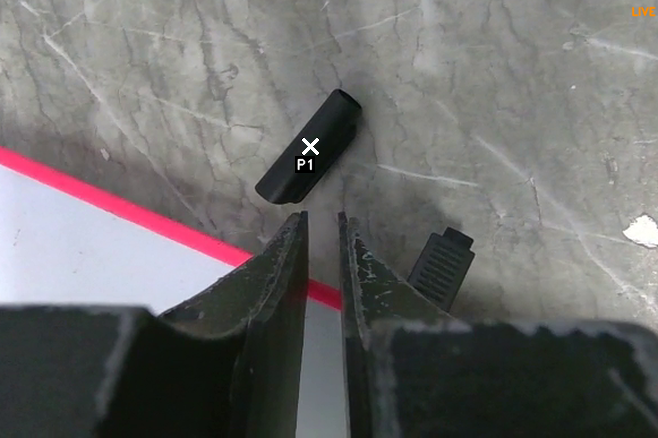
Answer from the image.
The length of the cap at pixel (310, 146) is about 4 centimeters.
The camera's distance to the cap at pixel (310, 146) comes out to 15 centimeters.
